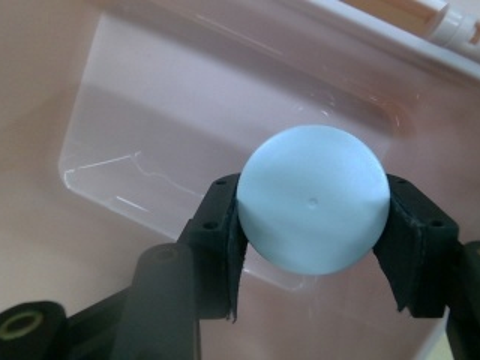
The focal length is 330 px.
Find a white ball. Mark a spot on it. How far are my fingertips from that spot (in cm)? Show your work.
Where the fingertips would meet: at (304, 198), depth ≈ 11.2 cm
White ball: at (312, 188), depth ≈ 8.4 cm
Forward = object depth - fingertip depth = 8.4 - 11.2 = -2.8 cm
Right of the fingertips ≈ 0.0 cm
Down from the fingertips ≈ -0.4 cm
Straight-line distance = sqrt(forward^2 + right^2 + down^2) = sqrt((-2.8)^2 + 0.0^2 + (-0.4)^2) = 2.8 cm
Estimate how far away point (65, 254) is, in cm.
18.5
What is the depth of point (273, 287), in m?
0.240
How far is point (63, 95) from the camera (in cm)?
21.5
